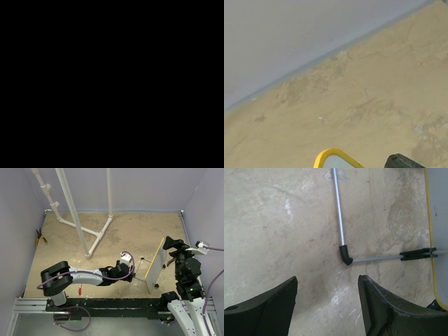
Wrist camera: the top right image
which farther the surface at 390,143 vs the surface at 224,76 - the surface at 224,76
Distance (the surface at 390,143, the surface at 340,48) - 0.275m
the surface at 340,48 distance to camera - 0.732m
